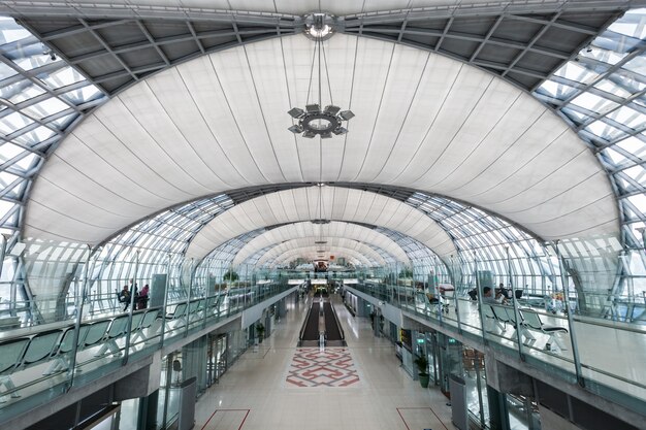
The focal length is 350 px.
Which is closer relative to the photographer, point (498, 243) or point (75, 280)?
point (75, 280)

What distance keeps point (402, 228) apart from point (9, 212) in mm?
44466

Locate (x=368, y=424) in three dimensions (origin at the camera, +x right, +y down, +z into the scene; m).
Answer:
(1.84, 8.40, 13.94)

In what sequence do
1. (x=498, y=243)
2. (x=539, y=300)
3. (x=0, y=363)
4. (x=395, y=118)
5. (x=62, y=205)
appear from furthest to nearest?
(x=498, y=243) → (x=62, y=205) → (x=395, y=118) → (x=539, y=300) → (x=0, y=363)

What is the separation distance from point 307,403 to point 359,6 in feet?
57.0

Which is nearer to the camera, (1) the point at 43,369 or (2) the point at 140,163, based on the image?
(1) the point at 43,369

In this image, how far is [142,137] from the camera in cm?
2214

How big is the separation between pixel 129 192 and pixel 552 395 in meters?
30.5

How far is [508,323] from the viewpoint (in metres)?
7.76

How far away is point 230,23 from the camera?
605 inches

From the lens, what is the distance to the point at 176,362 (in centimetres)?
1452

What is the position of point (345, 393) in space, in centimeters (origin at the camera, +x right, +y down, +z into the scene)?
(113, 907, 1764)

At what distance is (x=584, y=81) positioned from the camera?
55.8ft

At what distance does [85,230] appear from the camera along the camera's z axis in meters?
31.6

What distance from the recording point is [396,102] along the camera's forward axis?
67.3 ft

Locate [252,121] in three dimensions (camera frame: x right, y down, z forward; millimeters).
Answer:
(-4489, -5964, 22062)

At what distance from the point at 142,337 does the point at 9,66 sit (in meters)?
13.7

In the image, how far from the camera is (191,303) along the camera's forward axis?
39.9 ft

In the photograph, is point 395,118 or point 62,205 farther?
point 62,205

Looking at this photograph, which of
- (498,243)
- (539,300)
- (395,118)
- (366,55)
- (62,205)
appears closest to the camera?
(539,300)

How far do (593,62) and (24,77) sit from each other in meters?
25.2

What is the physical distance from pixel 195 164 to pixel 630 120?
27291 millimetres

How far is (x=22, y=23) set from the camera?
13.1 m
